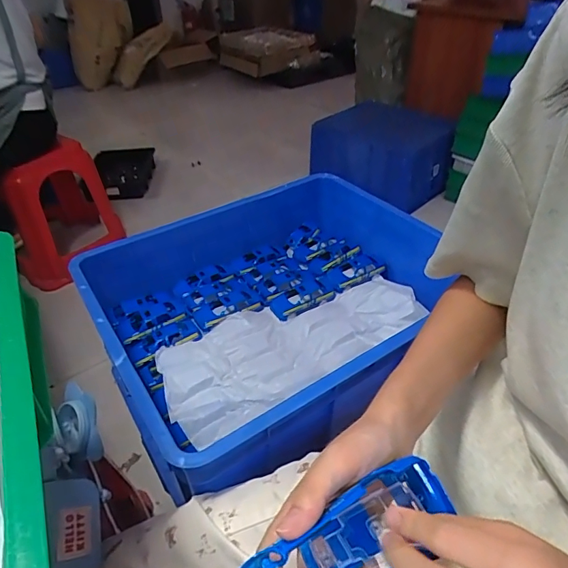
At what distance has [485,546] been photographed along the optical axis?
0.612 feet

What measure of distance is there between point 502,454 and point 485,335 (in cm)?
9.9

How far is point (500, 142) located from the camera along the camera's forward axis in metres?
0.284

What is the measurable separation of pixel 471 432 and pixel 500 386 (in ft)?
0.221

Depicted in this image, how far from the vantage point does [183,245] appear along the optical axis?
0.867m

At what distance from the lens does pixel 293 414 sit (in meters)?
0.526

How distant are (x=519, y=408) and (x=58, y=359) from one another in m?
1.465

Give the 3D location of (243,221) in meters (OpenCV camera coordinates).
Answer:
(-0.086, -0.132, 0.919)

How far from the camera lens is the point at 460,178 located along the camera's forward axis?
204.3 centimetres

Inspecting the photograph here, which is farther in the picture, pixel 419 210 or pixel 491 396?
pixel 419 210

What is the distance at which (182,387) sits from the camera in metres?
0.674

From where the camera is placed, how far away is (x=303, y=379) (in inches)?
28.05

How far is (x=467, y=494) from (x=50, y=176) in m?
1.583

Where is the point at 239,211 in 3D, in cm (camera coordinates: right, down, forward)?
(-9.3, -15.1, 90.2)

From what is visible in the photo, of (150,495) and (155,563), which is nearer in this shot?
(155,563)

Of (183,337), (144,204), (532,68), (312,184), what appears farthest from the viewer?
(144,204)

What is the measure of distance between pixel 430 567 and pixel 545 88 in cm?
26.5

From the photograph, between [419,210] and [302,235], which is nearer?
[302,235]

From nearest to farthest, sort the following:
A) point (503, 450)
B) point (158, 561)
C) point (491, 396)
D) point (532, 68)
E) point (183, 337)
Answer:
point (532, 68), point (503, 450), point (491, 396), point (158, 561), point (183, 337)

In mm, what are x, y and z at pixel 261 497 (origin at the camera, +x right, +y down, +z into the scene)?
(-25, 231, 471)

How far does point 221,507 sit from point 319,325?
39.3 centimetres

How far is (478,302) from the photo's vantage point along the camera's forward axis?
1.294 ft

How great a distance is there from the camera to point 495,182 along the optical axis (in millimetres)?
306
